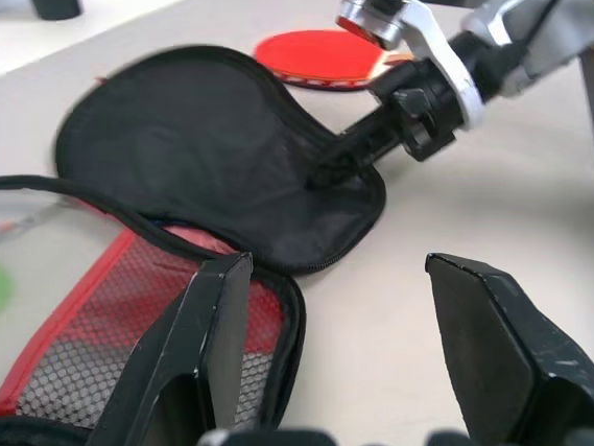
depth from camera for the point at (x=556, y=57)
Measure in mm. About 256 mm
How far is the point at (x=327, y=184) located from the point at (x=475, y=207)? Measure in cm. About 10.6 cm
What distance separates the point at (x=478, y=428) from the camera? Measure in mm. About 74 mm
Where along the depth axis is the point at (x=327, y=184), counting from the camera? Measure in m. About 0.291 m
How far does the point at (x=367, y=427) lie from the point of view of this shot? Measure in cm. About 17.7 cm
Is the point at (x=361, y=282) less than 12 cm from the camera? No
